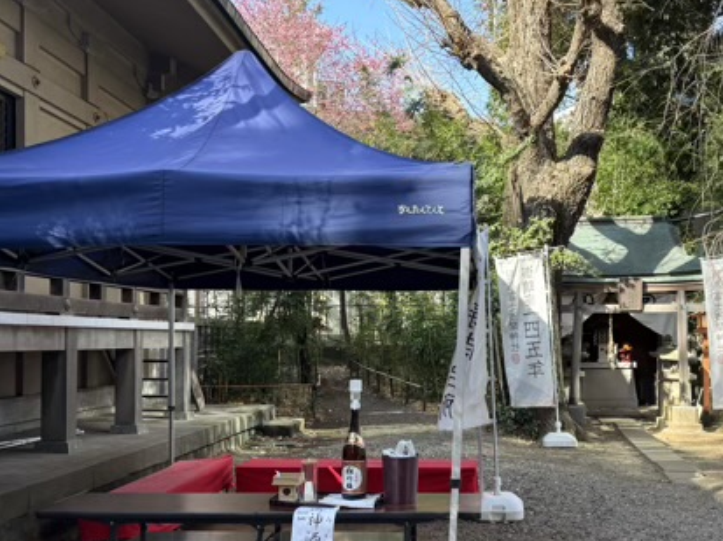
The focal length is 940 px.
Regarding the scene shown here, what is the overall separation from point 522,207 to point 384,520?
9.51 metres

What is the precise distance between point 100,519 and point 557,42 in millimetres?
14727

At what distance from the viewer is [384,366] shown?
18.1m

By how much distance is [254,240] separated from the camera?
12.6 ft

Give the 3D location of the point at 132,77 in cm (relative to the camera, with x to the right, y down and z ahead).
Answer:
(-263, -222, 1119)

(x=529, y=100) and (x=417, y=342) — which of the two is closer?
(x=529, y=100)

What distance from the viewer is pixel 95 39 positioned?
9.96 metres

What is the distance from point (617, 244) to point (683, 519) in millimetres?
9240

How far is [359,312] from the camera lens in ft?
60.5

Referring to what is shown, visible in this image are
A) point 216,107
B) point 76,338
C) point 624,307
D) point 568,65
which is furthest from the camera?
point 624,307

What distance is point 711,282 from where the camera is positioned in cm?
1087

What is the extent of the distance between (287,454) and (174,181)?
7.21 m

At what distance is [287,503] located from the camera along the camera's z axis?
3898mm

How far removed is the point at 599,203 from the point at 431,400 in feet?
22.4

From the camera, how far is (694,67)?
47.1 ft

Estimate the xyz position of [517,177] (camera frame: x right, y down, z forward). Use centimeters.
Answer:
(216, -128, 1287)

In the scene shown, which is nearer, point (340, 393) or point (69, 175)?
point (69, 175)

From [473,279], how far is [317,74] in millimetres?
23065

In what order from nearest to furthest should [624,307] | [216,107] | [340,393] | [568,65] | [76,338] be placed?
[216,107] < [76,338] < [568,65] < [624,307] < [340,393]

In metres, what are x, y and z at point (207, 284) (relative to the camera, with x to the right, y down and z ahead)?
(-1.13, 0.11, 7.02)

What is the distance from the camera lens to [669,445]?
12.4 metres

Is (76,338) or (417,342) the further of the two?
(417,342)

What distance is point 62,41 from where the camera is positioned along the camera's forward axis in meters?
9.20
